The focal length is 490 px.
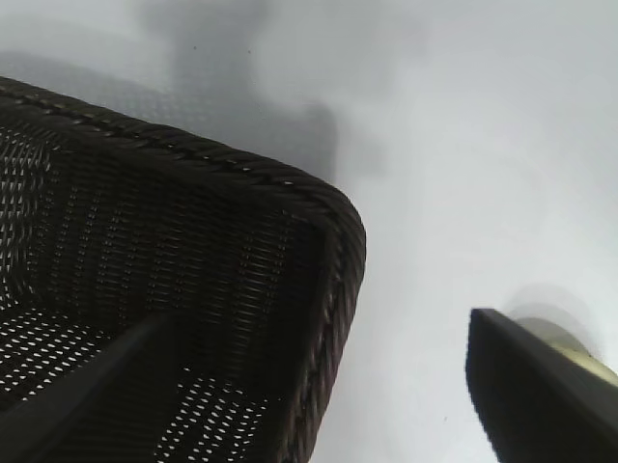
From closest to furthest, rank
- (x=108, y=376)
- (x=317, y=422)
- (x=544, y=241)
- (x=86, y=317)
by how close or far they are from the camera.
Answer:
(x=108, y=376)
(x=317, y=422)
(x=544, y=241)
(x=86, y=317)

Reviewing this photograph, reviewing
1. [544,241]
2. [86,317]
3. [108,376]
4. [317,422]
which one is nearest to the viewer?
[108,376]

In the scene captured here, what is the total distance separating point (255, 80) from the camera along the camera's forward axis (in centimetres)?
33.5

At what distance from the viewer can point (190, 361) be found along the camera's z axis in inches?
13.62

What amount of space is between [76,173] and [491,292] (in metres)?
0.302

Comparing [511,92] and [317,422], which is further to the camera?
[511,92]

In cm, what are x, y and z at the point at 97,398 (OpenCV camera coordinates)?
(-3.5, 2.9, 8.3)

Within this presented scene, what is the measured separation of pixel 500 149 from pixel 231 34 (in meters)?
0.191

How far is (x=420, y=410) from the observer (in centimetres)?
31.2

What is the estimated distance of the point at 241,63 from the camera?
1.107 ft

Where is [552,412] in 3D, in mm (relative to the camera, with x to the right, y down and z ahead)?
(40, 32, 84)

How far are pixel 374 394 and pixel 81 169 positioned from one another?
0.263 meters

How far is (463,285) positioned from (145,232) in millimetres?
223

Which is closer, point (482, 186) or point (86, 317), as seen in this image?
point (482, 186)

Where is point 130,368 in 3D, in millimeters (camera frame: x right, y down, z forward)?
(-34, 28, 95)

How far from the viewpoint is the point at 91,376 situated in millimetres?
89

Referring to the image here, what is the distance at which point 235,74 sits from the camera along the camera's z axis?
33.9cm

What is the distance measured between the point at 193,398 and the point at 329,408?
8.8cm

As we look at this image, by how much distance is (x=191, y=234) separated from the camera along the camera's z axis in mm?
354

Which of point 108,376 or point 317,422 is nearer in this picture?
point 108,376

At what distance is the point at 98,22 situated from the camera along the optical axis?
0.362 m

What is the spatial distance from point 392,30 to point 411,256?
0.466ft

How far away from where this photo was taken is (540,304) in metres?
0.294
